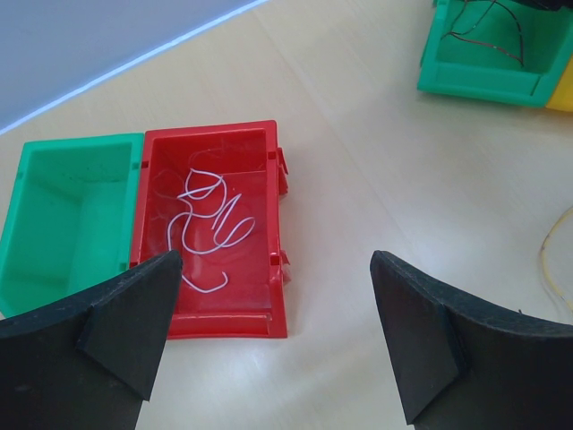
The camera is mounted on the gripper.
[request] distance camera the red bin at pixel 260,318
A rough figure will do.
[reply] 11 inches or so.
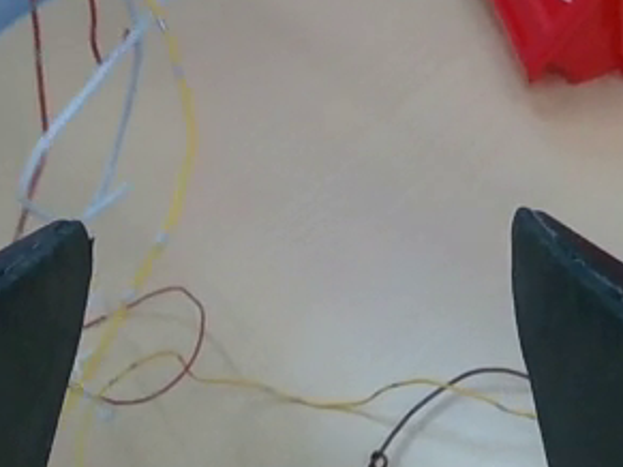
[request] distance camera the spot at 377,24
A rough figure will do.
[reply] 20 inches or so.
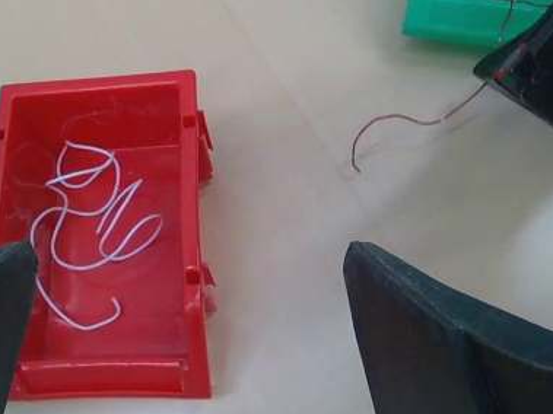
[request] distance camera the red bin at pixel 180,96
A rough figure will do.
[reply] 13 inches or so.
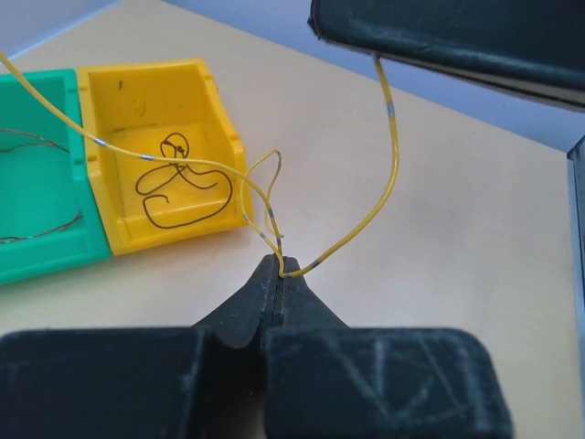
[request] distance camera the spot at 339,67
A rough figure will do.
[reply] 21 inches or so.
